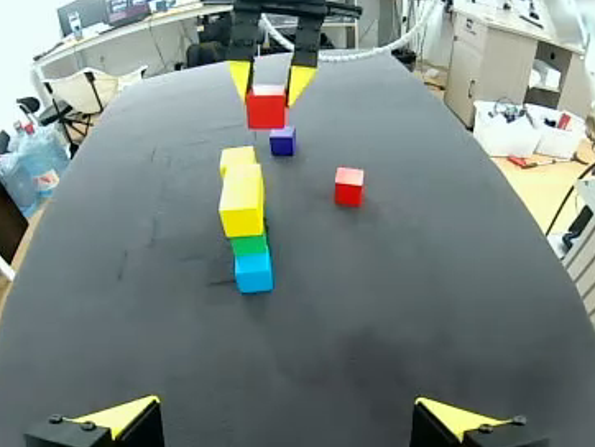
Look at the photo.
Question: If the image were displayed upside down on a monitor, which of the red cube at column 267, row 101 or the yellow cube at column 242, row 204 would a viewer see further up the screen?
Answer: the yellow cube

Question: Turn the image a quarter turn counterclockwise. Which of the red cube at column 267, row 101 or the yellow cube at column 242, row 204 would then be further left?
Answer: the red cube

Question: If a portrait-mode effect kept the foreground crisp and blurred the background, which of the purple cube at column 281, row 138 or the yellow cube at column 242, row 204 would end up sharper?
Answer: the yellow cube

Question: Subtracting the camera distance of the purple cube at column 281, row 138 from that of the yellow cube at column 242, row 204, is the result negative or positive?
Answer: negative

